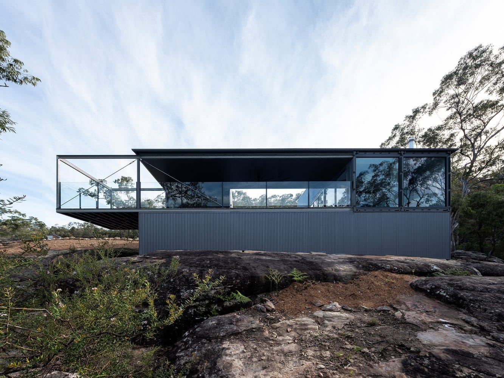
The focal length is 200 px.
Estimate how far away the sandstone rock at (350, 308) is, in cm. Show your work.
Opposite edges: (340, 306), (359, 311)
Real size ≈ 34.5 cm
Size in the image = √((359 - 340)² + (311 - 306)²) = 20 px
Distance from the camera = focal length · real size / size in the image = 200 · 34.5 / 20 = 345.0 cm
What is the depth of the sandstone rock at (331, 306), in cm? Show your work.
Opposite edges: (320, 307), (341, 307)
Real size ≈ 35.9 cm
Size in the image = 341 - 320 = 21 px
Distance from the camera = focal length · real size / size in the image = 200 · 35.9 / 21 = 341.9 cm
